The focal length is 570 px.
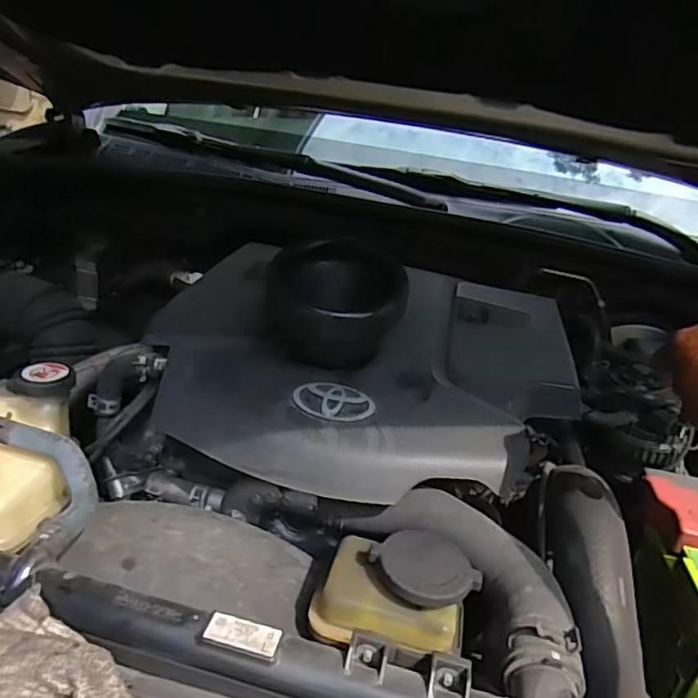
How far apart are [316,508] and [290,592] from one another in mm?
86

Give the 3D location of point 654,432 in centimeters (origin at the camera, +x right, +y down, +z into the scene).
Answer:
(37.3, 10.2, 70.1)

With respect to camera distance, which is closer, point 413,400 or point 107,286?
point 413,400

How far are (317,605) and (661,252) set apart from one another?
912mm

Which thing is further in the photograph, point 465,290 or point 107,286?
point 107,286

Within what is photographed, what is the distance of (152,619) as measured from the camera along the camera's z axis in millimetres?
359

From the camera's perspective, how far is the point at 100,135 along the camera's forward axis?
1.203 metres

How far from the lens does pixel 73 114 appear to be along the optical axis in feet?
3.707

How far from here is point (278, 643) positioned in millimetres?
351

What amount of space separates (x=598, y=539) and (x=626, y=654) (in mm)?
83

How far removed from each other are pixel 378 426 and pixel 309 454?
0.067 meters

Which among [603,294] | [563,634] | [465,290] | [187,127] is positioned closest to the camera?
[563,634]

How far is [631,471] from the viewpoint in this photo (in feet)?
2.356

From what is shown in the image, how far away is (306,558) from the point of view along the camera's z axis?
0.477m

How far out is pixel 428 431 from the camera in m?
0.510

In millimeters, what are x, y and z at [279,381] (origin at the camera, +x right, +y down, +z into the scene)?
(-65, 30, 537)

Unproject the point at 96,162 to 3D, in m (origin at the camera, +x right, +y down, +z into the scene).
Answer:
(-0.520, -0.385, 1.185)

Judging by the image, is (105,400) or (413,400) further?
(105,400)

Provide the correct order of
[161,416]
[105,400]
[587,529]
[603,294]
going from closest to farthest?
1. [587,529]
2. [161,416]
3. [105,400]
4. [603,294]

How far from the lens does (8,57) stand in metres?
1.001

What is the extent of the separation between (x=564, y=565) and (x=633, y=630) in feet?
0.213

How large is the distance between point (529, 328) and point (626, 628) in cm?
35.5

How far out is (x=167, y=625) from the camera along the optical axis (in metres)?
0.357
